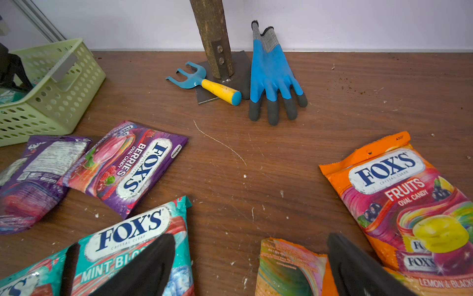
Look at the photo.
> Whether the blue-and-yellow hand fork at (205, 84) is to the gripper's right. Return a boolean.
false
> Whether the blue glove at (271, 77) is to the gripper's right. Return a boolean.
true
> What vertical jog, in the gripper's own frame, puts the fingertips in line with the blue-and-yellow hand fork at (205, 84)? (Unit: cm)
up 4.5 centimetres
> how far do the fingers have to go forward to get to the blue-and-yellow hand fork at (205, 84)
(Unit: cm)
approx. 31.1 centimetres
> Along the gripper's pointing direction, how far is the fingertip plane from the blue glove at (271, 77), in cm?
approx. 29.8 centimetres
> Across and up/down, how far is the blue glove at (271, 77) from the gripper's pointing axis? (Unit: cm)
right 5.3 centimetres, then up 6.0 centimetres
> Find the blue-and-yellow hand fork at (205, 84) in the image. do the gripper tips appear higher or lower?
lower
